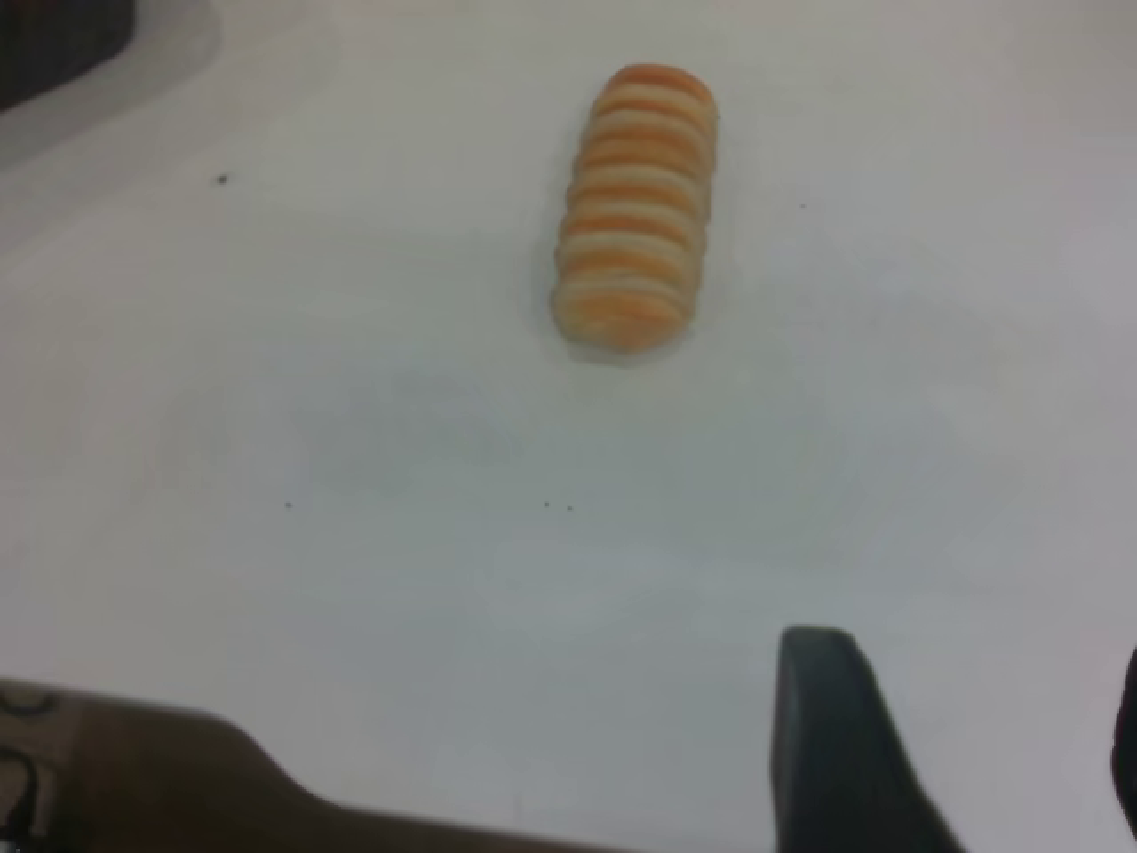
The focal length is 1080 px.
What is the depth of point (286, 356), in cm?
47.6
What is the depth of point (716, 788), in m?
0.40
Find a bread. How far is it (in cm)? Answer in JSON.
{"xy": [633, 230], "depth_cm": 45.8}
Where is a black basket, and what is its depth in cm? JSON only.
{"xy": [54, 39], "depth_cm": 51.1}
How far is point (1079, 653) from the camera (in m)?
0.42
